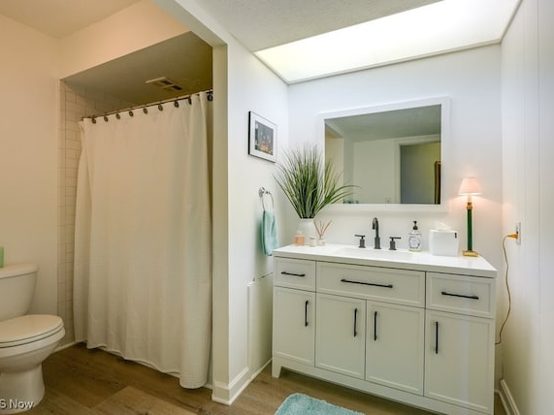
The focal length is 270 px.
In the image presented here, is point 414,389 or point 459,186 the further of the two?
point 459,186

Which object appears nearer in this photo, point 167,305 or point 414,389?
point 414,389

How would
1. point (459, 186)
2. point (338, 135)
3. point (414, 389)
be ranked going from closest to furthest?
point (414, 389) → point (459, 186) → point (338, 135)

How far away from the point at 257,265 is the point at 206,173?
76cm

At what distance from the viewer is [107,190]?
2.23 meters

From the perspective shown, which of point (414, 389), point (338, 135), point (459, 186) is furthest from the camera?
point (338, 135)

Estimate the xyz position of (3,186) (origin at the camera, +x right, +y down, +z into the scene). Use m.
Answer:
(-1.97, -0.15, 2.05)

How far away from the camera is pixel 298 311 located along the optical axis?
71.6 inches

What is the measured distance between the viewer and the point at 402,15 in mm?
1577

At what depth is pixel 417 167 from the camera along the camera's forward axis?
193 cm

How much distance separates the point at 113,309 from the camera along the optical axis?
2192 millimetres

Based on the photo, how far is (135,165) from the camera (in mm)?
2076

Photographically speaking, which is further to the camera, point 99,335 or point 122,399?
point 99,335

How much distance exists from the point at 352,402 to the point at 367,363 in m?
0.28

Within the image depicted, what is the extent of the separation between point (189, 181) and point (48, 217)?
1.41 metres

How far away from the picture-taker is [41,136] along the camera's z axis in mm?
2261

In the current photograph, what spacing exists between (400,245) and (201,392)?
1.69 meters

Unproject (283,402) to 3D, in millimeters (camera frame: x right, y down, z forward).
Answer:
(46, 1188, 1640)

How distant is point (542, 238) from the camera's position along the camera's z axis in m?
1.12

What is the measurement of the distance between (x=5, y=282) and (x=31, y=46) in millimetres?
1779

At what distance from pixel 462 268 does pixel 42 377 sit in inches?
103

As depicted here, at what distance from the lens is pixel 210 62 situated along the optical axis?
6.84ft

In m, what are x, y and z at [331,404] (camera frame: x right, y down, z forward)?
(0.33, 1.20, 1.62)
